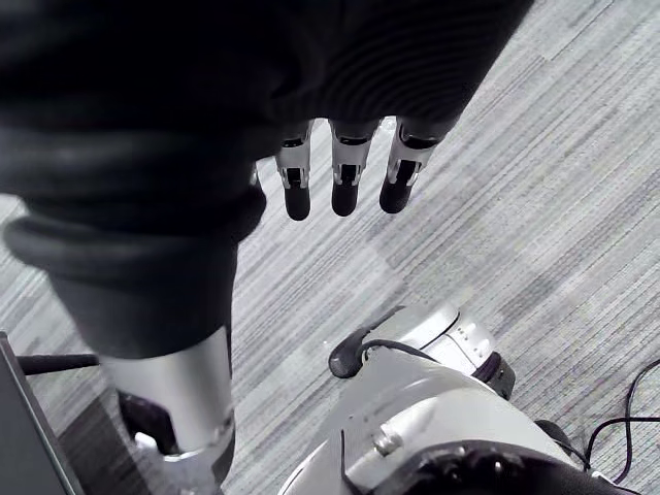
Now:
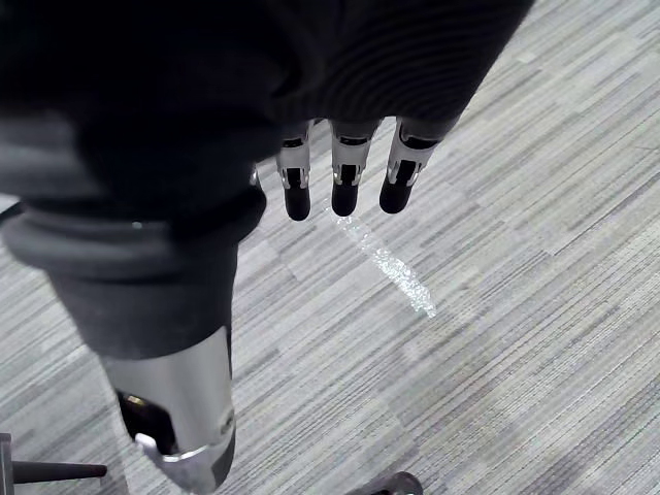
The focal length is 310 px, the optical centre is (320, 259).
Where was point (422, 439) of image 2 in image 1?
[411, 277]
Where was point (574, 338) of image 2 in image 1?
[569, 152]
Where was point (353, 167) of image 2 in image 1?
on the gripper
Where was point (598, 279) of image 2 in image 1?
[600, 82]
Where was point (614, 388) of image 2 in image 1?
[606, 196]
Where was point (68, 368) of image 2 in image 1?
hidden
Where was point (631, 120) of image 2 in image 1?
out of view
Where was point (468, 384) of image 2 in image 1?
[455, 218]
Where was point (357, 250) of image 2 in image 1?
hidden
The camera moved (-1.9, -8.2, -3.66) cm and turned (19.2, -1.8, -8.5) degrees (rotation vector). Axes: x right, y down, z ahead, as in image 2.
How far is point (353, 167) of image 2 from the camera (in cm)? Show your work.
Same point in image 1: it moves with the camera, so can't triangulate
Depth ≈ 15.2 cm
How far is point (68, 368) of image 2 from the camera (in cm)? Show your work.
Same point in image 1: hidden, so can't triangulate
Depth ≈ 88.0 cm
